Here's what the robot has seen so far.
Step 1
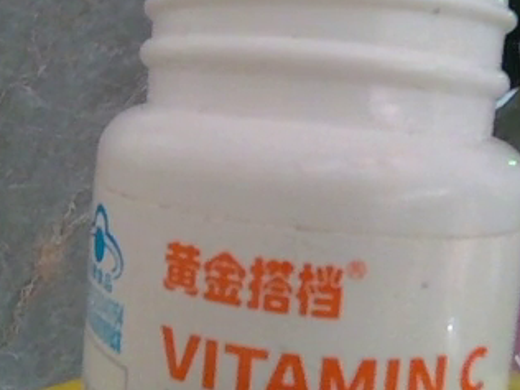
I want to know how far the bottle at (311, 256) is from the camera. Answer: Approx. 2.0 in.
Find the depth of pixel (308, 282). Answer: Approx. 2.0 in.
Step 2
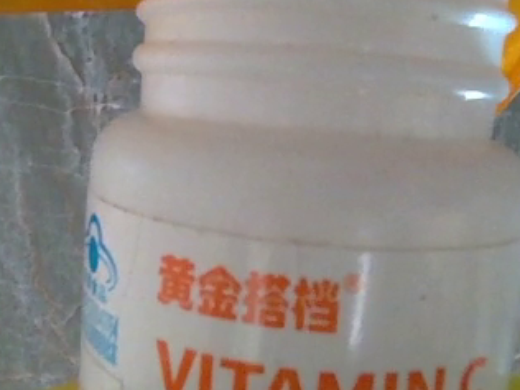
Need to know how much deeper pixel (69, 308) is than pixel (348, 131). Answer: Approx. 4.4 in.
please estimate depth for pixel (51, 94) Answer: Approx. 5.1 in.
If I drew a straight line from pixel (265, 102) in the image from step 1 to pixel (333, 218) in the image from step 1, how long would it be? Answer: Approx. 0.4 in.
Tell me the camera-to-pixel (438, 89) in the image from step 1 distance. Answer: Approx. 2.1 in.
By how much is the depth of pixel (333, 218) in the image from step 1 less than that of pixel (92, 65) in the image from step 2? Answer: 2.8 in.
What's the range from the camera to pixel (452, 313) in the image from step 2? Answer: Approx. 2.3 in.
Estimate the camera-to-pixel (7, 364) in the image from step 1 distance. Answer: Approx. 9.4 in.
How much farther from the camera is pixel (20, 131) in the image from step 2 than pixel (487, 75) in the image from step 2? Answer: Approx. 3.0 in.
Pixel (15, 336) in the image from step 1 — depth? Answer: Approx. 9.6 in.
